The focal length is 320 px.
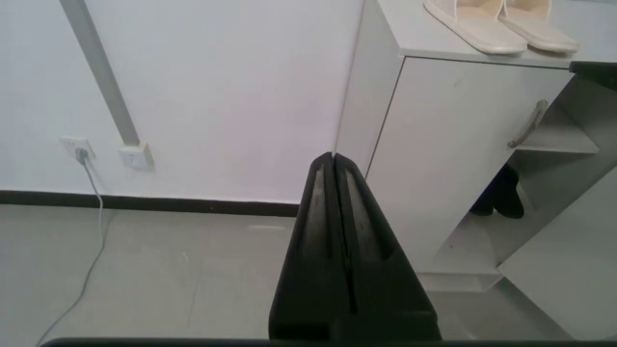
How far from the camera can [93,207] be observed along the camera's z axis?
117.5 cm

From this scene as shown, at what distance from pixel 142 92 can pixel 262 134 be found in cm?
33.9

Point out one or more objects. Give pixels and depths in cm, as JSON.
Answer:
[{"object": "shelf", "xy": [553, 145], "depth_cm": 68.0}]

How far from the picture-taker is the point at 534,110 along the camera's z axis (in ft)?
1.702

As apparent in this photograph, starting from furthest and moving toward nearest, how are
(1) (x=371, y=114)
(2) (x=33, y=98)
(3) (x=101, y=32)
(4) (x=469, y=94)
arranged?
(2) (x=33, y=98), (3) (x=101, y=32), (1) (x=371, y=114), (4) (x=469, y=94)

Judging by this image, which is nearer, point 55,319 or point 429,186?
point 429,186

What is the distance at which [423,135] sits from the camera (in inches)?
21.54

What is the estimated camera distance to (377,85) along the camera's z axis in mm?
546

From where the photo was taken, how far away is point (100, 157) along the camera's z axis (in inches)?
39.45

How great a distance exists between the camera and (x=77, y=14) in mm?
676

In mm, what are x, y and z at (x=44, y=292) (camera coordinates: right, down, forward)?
(-827, 365, 979)

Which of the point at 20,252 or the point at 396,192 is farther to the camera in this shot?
the point at 20,252

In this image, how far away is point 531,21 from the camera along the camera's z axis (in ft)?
1.688

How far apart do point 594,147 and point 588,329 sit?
1.577 feet

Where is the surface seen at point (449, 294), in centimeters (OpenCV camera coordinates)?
(50.5, 41.5, 110.1)

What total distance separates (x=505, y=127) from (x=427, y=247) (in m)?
0.420

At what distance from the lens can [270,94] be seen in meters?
0.841

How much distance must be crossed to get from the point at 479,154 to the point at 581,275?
0.500m
